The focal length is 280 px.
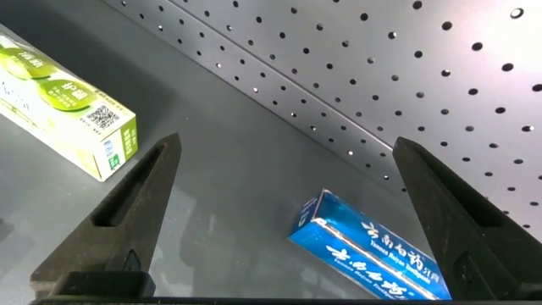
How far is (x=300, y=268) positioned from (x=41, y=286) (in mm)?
208

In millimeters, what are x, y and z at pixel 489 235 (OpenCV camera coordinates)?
(59, 22, 72)

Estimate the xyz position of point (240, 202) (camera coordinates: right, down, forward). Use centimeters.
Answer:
(-2.5, 4.5, 25.3)

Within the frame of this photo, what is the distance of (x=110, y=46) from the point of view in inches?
11.13

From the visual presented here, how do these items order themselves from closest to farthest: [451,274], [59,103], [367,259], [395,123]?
[451,274]
[59,103]
[367,259]
[395,123]

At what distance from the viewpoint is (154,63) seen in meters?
0.29

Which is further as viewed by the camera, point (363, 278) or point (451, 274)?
point (363, 278)

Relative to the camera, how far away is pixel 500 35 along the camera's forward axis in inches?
6.69

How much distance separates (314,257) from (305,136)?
131mm

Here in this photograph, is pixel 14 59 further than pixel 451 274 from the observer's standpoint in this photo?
Yes

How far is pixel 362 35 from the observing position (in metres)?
0.21

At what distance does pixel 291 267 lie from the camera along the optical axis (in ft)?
0.78

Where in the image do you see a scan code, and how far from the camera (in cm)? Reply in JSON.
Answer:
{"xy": [100, 119], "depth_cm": 18.2}

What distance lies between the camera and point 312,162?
29.8 centimetres

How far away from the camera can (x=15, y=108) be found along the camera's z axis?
20.1cm

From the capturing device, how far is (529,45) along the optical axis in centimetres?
16.7

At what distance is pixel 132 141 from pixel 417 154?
7.70 inches

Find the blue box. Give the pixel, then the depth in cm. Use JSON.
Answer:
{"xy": [367, 249], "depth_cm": 20.6}

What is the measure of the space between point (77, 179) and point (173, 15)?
183 millimetres
